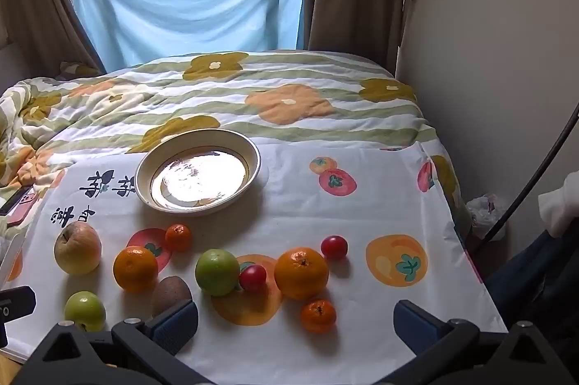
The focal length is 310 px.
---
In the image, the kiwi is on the left.
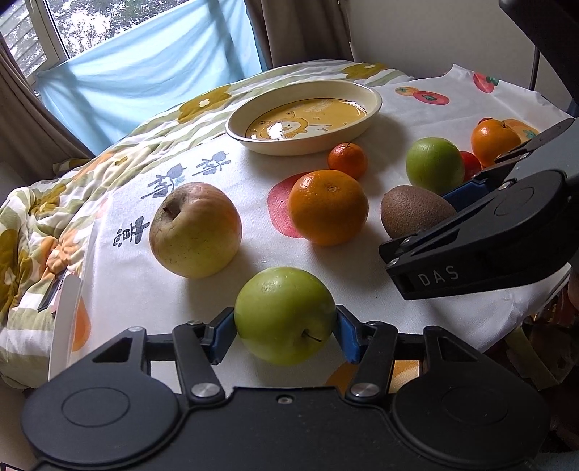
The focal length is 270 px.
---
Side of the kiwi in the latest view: right.
